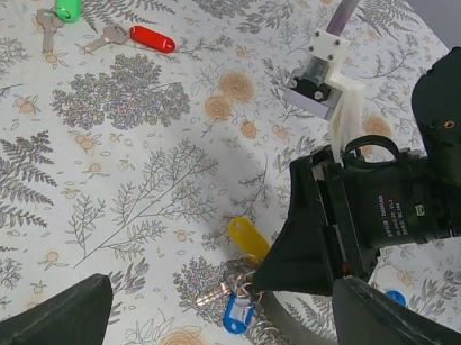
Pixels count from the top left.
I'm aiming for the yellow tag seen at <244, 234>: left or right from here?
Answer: Right
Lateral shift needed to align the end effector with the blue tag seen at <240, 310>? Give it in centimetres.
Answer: 1.2 cm right
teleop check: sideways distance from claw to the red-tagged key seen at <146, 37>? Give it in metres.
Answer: 0.082 m left
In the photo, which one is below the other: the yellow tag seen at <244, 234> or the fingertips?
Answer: The fingertips
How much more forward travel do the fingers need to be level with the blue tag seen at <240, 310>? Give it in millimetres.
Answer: 107 mm
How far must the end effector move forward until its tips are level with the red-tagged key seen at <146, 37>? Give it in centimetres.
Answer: 36.1 cm
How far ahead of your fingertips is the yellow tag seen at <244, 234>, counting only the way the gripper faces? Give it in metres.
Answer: 0.170 m
